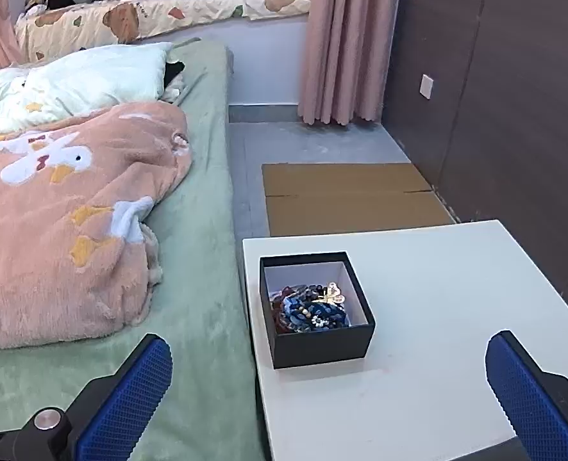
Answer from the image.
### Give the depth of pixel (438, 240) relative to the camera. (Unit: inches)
Roughly 23.5 inches

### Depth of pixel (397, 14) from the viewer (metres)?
Roughly 1.719 metres

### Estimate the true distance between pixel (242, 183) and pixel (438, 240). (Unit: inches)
Roughly 42.1 inches

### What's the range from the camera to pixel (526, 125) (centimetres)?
Roughly 96.5 centimetres

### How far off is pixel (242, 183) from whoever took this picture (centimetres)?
Roughly 156.1 centimetres

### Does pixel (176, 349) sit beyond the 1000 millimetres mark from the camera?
No

